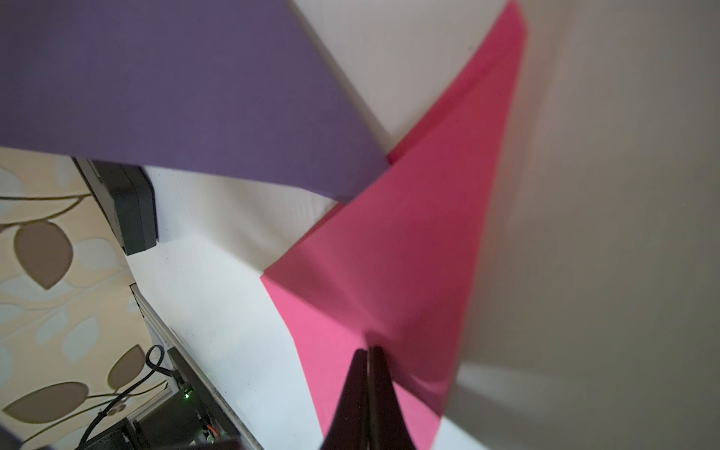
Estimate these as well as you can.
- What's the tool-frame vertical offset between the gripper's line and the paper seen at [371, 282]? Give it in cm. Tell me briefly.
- Around 3.5 cm up, I think.
